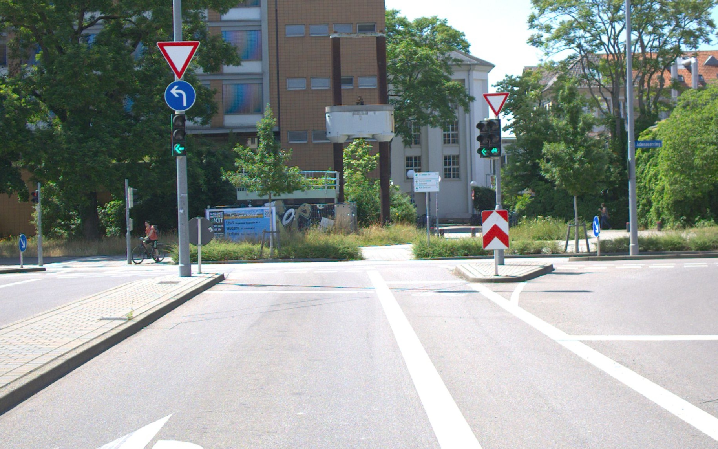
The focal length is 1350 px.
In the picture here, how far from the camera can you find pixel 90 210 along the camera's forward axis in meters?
76.4

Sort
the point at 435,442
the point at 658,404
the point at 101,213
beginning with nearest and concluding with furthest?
the point at 435,442, the point at 658,404, the point at 101,213

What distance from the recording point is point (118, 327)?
1537 centimetres

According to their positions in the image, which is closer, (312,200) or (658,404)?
(658,404)

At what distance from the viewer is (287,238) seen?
2426 inches

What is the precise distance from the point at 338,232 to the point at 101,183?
11505 mm

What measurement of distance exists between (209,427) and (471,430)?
70.2 inches

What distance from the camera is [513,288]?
24.6 metres

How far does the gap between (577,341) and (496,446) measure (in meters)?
6.88

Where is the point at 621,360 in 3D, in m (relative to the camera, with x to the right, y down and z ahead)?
(2.61, 1.35, 13.39)

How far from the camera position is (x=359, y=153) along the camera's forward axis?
79.9 metres

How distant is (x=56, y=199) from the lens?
209 feet

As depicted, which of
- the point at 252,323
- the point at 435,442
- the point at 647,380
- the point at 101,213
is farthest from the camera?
the point at 101,213

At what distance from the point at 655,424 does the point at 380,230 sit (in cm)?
5722

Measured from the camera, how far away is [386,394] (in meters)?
11.0

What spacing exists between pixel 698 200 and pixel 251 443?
201 feet

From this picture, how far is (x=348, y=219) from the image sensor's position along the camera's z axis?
213ft

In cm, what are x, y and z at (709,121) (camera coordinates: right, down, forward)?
(1507, -439, 5783)

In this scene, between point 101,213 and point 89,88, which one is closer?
point 89,88

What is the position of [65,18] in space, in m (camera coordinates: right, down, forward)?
(-13.74, -9.57, 62.91)

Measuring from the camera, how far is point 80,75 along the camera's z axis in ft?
205

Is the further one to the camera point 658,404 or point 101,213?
point 101,213

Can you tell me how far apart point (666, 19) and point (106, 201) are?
32.9 meters
